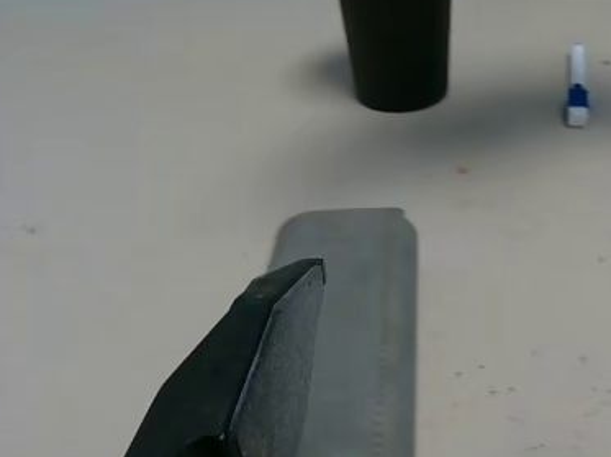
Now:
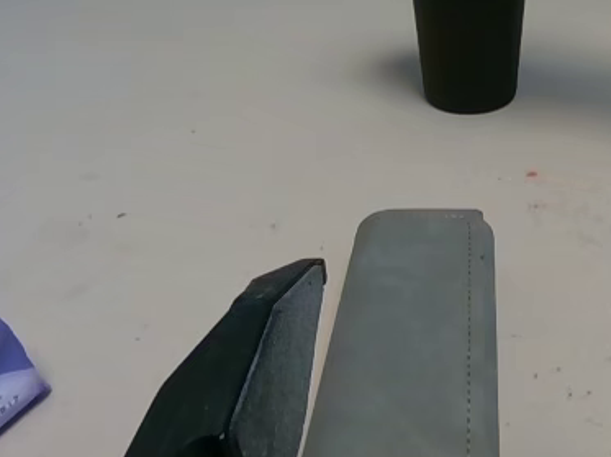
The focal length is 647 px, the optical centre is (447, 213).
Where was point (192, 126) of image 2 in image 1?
[116, 134]
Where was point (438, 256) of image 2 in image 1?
[357, 257]
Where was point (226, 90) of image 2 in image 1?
[153, 96]
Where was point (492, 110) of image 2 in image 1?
[423, 108]
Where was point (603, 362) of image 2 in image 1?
[525, 357]
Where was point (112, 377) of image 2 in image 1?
[19, 398]
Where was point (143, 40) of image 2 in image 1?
[68, 46]
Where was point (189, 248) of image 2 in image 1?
[107, 259]
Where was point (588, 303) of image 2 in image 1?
[513, 299]
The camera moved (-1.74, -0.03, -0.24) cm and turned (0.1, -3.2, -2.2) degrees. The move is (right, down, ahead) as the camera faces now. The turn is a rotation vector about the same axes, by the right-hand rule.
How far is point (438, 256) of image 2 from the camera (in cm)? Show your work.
In image 1: (357, 257)
Lens distortion: small
With the camera's turn undone = (357, 257) rotated by (-0.1, 3.2, 2.2) degrees = (392, 255)
Shift in x = 392 - 438 = -46 px
Pixels from centre = 392 - 447 = -55 px
Depth = (focal length * move right - pixels from centre * move ahead) / shift = (647 * (-1.74) - (-55) * (-0.24)) / (-46) = (-1125.78 - 13.2) / (-46) = -1138.98 / (-46) = 24.8 cm
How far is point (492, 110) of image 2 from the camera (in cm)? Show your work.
In image 1: (423, 108)
Lens distortion: small
With the camera's turn undone = (423, 108) rotated by (-0.1, 3.2, 2.2) degrees = (463, 109)
Shift in x = 463 - 492 = -29 px
Pixels from centre = 463 - 447 = 16 px
Depth = (focal length * move right - pixels from centre * move ahead) / shift = (647 * (-1.74) - 16 * (-0.24)) / (-29) = (-1125.78 - (-3.84)) / (-29) = -1121.94 / (-29) = 38.7 cm
